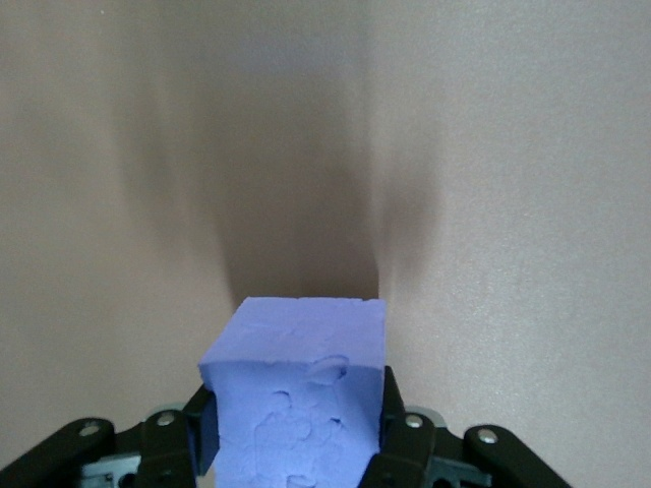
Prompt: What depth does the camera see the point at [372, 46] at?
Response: I'd say 15.7 cm.

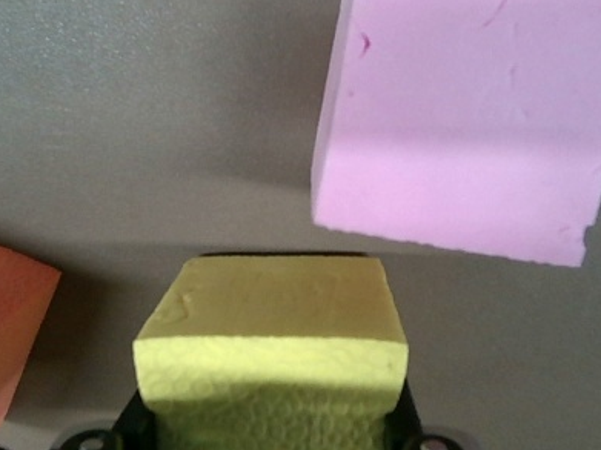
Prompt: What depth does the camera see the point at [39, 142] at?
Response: I'd say 18.3 cm.

